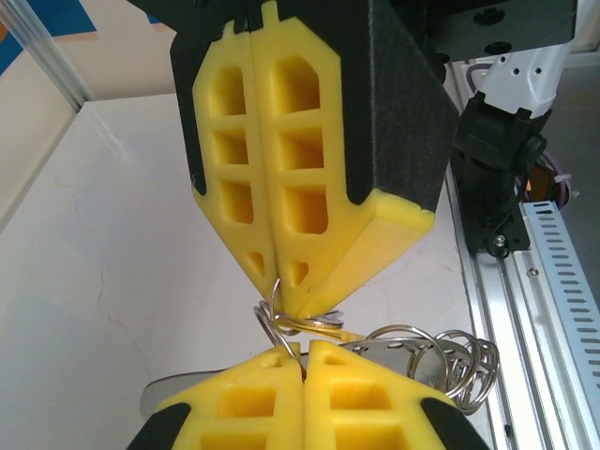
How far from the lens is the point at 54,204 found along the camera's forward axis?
2.041 feet

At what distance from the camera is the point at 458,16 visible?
88 mm

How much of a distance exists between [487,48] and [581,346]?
40.0cm

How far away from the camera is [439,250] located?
1.512 feet

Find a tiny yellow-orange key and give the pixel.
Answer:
(349, 335)

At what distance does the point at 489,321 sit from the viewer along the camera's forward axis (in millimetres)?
403

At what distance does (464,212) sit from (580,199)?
5.93 inches

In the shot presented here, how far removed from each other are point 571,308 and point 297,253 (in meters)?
0.441

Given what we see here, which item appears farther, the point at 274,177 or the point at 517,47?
the point at 517,47

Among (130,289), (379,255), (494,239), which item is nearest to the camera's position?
(379,255)

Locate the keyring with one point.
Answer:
[270, 314]

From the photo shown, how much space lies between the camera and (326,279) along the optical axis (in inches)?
3.06

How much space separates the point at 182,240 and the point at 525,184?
46.4 cm

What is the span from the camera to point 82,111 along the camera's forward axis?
777 mm

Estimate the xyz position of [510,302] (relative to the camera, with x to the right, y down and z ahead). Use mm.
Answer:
(237, 88, 414)

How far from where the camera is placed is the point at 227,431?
0.058m

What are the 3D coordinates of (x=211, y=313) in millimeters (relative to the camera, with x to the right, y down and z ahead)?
(-112, 112, 461)

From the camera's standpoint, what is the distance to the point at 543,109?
35.7 cm

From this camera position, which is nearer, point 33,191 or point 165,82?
point 33,191
